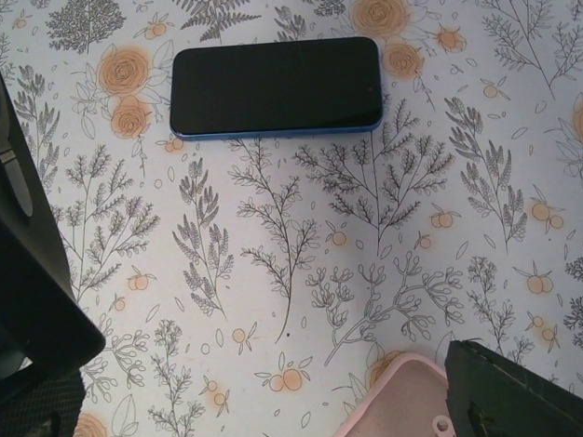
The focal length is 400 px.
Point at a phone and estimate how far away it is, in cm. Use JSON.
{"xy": [286, 88], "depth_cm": 27.8}
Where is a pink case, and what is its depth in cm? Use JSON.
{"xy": [401, 416], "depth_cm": 23.3}
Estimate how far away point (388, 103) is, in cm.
27.9
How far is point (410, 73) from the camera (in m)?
0.282
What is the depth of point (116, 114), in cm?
29.3
